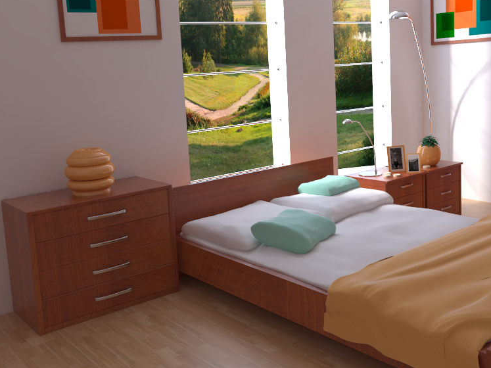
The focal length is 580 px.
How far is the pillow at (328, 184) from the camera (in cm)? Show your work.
Opposite edges: (299, 185), (359, 185)
True span: about 40.1 cm
Span in the image = 359 - 299 = 60 px
Depth = focal length * true span / span in the image = 580 * 40.1 / 60 = 387.6 cm
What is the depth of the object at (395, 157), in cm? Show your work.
Opposite edges: (395, 145), (397, 172)
True span: about 19.3 cm
Span in the image = sqrt((397 - 395)^2 + (172 - 145)^2) = 27 px
Depth = focal length * true span / span in the image = 580 * 19.3 / 27 = 414.6 cm
